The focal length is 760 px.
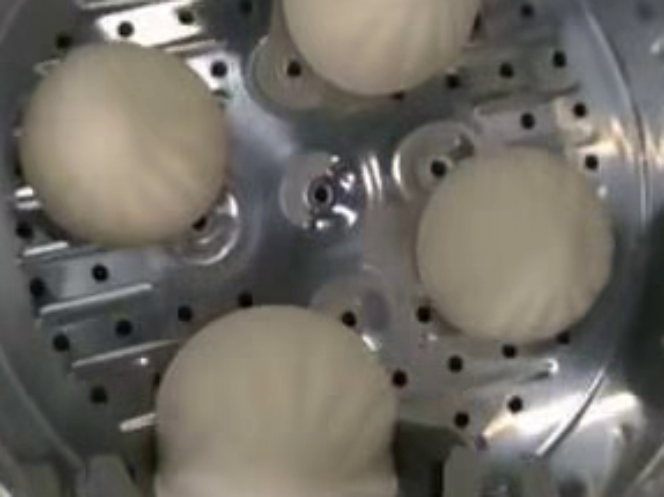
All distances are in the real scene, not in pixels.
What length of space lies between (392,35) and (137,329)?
0.14 m

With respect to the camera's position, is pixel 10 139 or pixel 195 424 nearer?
pixel 195 424

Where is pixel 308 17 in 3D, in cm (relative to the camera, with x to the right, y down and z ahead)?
(-0.9, -8.1, 27.2)

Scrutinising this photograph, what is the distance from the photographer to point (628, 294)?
0.30 metres

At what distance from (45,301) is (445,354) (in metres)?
0.16

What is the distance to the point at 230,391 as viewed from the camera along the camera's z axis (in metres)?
0.23

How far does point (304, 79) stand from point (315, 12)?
1.54 inches

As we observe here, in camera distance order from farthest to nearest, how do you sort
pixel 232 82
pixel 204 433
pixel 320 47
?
pixel 232 82 → pixel 320 47 → pixel 204 433

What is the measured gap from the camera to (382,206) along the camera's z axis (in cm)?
31.1

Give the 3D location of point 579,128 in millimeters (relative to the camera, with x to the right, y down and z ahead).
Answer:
(98, -48, 318)

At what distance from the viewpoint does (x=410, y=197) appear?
12.28 inches

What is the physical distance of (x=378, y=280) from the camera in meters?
0.31

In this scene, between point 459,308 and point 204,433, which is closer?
point 204,433

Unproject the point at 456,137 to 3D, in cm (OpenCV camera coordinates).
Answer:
(4.9, -4.4, 31.5)

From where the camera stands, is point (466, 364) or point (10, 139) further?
point (466, 364)

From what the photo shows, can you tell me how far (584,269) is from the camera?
0.28 meters

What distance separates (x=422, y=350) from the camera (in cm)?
30.8

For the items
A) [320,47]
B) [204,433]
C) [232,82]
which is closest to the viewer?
[204,433]

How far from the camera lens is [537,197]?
0.908 ft

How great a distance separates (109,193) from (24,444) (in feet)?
0.30

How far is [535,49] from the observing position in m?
0.32

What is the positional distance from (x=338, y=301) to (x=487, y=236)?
64 millimetres
